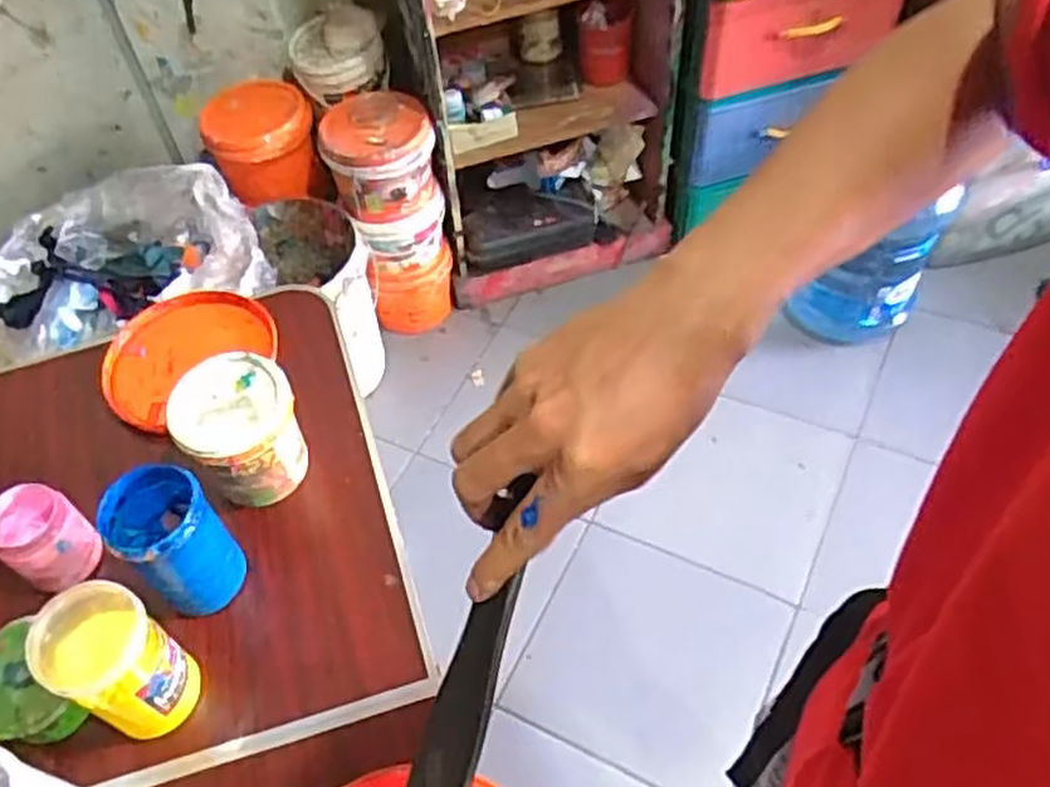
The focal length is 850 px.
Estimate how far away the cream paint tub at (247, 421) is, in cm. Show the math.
Edge pixels: (237, 352), (237, 506)
Actual size ≈ 16.9 cm
Apparent size = 506 − 352 = 154 px
Distance from the camera = focal length × actual size ÷ apparent size = 850 × 16.9 ÷ 154 = 93.3 cm
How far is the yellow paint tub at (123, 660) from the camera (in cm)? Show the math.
Edge pixels: (50, 600), (177, 729)
Actual size ≈ 16.9 cm
Apparent size = √((177 − 50)² + (729 − 600)²) = 181 px
Distance from the camera = focal length × actual size ÷ apparent size = 850 × 16.9 ÷ 181 = 79.4 cm
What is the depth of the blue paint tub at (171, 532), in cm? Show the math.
Edge pixels: (113, 481), (234, 601)
Actual size ≈ 17.1 cm
Apparent size = √((234 − 113)² + (601 − 481)²) = 170 px
Distance from the camera = focal length × actual size ÷ apparent size = 850 × 17.1 ÷ 170 = 85.5 cm
